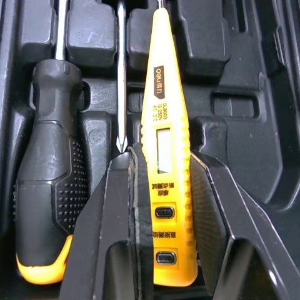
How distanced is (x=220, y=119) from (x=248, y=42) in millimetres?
58

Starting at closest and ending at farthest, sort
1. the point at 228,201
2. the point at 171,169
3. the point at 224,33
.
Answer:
the point at 228,201, the point at 171,169, the point at 224,33

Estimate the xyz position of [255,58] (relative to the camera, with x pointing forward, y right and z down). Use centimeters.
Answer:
(14.0, 6.1, -5.2)

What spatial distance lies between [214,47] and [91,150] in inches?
3.08

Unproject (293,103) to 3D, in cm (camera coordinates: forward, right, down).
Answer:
(12.8, 7.5, -2.4)

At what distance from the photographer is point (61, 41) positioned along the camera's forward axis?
0.364 ft

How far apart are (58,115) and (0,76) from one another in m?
0.029

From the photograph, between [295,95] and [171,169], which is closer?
[171,169]

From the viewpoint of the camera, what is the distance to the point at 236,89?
0.133 metres

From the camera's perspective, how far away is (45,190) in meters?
0.087

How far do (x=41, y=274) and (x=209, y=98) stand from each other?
0.108m

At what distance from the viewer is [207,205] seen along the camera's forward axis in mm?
70

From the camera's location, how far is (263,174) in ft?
0.411

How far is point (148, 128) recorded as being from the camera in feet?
0.322

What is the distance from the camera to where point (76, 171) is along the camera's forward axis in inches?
3.77

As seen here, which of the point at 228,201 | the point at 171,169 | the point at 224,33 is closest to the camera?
the point at 228,201

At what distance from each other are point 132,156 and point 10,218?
5.3 cm

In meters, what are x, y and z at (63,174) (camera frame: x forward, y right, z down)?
(0.091, -0.032, 0.009)

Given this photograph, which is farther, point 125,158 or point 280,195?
point 280,195

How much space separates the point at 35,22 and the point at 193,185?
0.098m

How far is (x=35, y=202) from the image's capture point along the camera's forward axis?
8.6 centimetres

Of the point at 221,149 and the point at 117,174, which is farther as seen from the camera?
the point at 221,149

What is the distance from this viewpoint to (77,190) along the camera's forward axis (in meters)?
0.094
